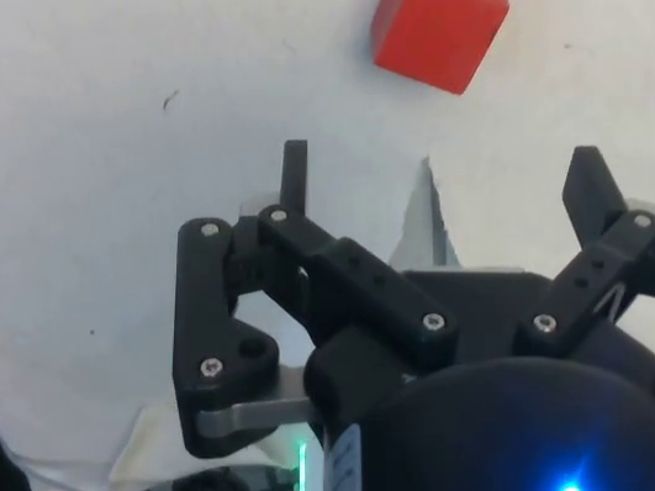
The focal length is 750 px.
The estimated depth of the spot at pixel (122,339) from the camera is fifty-seven centimetres.
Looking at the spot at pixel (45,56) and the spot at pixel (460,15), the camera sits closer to the spot at pixel (460,15).
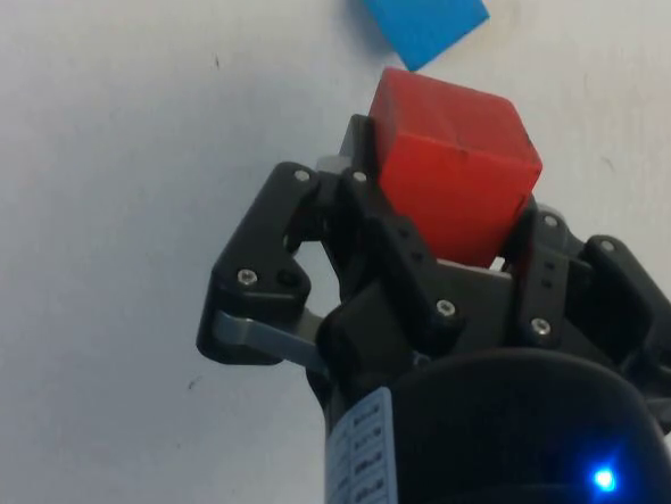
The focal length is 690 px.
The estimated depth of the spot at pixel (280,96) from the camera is forty-two centimetres.
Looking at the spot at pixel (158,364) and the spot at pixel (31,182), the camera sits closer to the spot at pixel (31,182).
